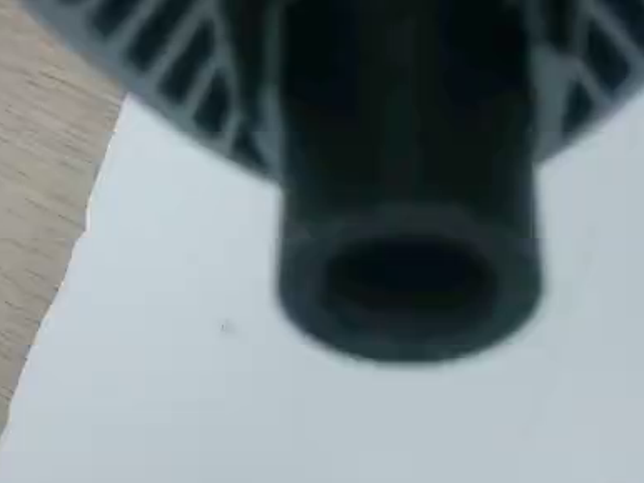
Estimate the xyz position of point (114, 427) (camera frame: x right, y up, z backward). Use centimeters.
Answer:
(-6.5, -5.8, -23.5)

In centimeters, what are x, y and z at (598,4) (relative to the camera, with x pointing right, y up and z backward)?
(2.1, 1.8, -5.7)

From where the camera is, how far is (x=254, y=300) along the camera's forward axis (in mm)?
244

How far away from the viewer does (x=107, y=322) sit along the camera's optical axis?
0.237 m

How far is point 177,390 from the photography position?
0.239 m

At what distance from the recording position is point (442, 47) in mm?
63

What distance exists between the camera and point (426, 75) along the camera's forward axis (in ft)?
0.204

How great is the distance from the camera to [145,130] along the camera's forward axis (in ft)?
0.800

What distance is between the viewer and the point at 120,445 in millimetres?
235

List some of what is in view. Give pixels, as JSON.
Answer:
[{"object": "black sleeve", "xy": [411, 210]}]

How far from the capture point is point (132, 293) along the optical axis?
0.239 metres
